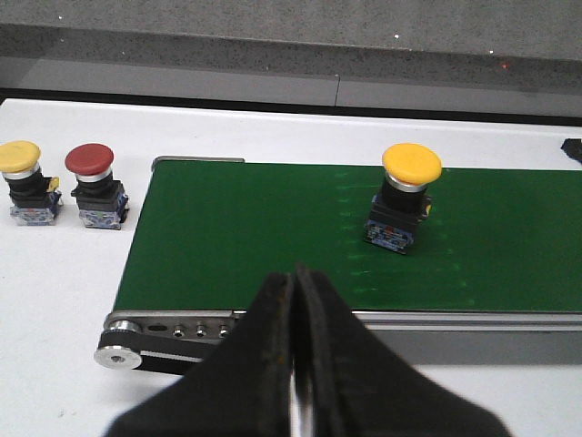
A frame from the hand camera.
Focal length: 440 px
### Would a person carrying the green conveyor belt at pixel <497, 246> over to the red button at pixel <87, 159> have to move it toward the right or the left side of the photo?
Left

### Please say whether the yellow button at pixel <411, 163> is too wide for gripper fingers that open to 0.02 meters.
Yes

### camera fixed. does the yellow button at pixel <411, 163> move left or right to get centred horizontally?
Left

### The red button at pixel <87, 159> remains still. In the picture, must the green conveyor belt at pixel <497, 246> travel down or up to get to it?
Up

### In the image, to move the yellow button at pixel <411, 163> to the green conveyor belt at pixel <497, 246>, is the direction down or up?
Down

